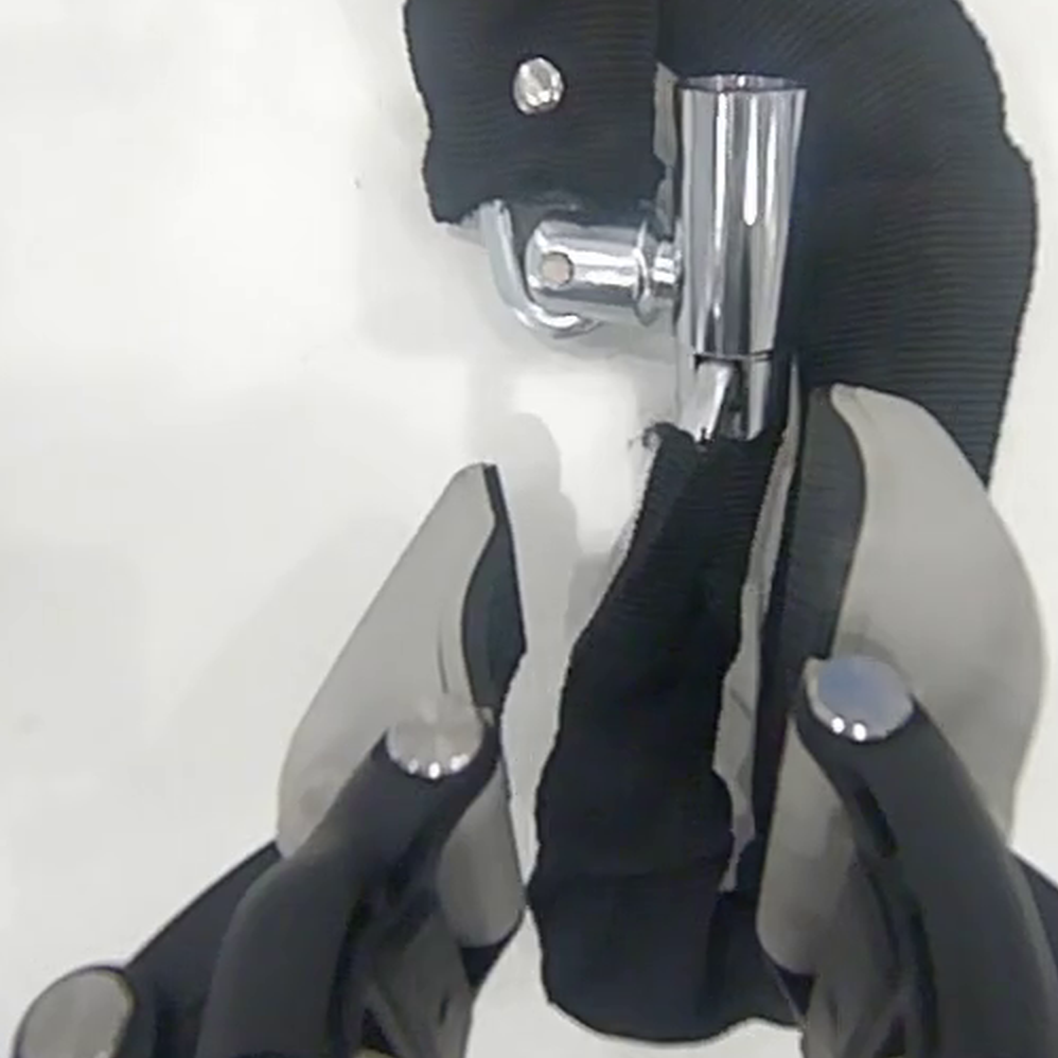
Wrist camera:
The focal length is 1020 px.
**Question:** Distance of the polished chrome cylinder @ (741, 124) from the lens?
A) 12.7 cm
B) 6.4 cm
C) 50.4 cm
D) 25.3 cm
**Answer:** A

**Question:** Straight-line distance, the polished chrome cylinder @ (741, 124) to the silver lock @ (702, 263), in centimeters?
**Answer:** 1.8 cm

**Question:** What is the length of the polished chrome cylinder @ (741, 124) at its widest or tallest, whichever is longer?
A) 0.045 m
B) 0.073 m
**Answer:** A

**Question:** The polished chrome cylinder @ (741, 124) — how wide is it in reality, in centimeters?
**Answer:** 1.4 cm

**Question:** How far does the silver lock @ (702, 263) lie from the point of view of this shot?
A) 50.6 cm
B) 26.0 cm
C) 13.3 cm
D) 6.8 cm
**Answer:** C

